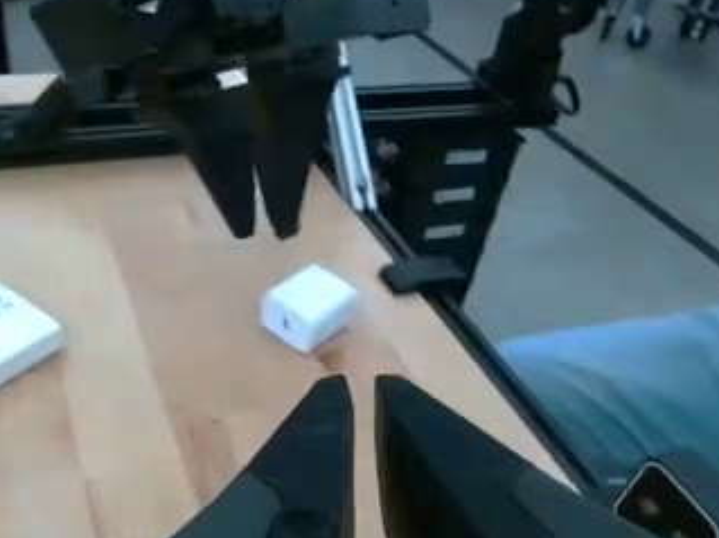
Let's figure out how wide the cube at (x=312, y=309) is.
[a] 22mm
[b] 51mm
[c] 33mm
[d] 14mm

[b] 51mm

For this image, determine the depth of the cube at (x=312, y=309).
[a] 237mm
[b] 411mm
[c] 136mm
[d] 79mm

[b] 411mm

